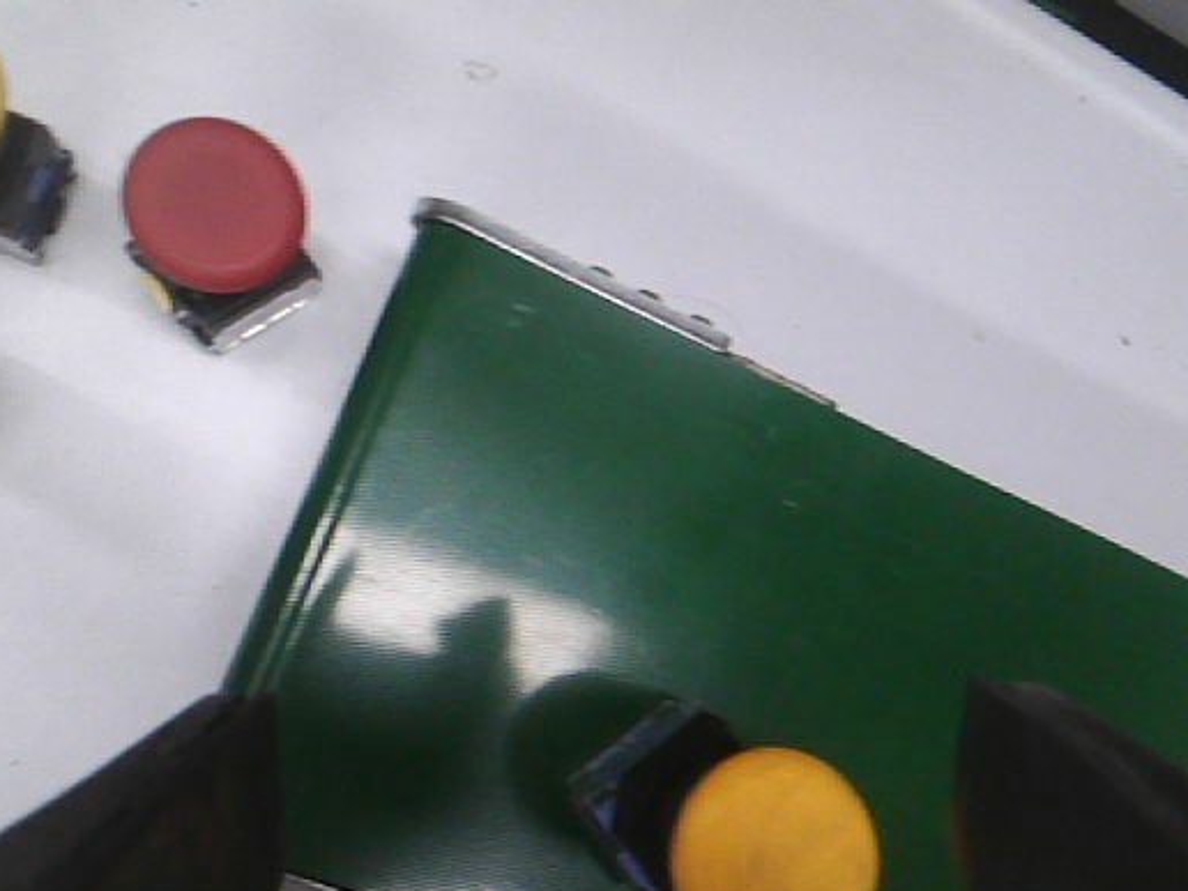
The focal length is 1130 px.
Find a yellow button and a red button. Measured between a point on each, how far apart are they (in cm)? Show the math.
Yellow button: pixel (772, 862), depth ≈ 18.9 cm
Red button: pixel (215, 196), depth ≈ 24.7 cm
Difference across the image ≈ 17.0 cm
Depth difference = 24.7 − 18.9 = 5.8 cm
Distance = √(difference across the image² + depth difference²) = √(17.0² + 5.8²) = 18.0 cm
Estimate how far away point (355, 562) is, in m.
0.254
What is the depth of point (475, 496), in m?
0.262
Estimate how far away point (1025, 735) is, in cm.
10.3
